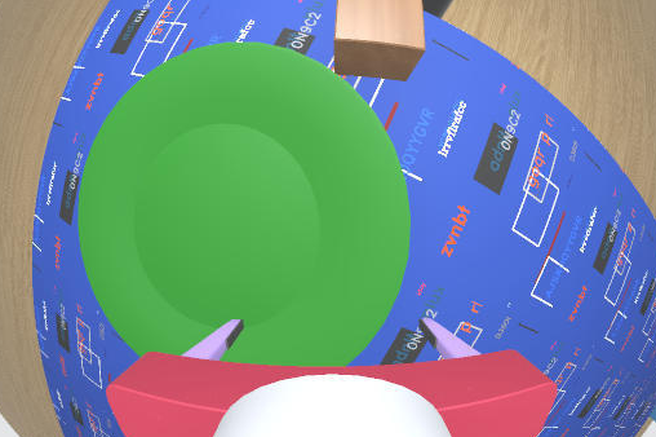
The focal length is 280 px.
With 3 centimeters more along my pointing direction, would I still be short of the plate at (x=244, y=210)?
no
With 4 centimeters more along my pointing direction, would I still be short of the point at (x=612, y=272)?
no
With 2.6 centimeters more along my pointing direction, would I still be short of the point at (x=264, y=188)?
no
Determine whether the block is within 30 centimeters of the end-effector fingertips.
yes
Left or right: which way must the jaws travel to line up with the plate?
left
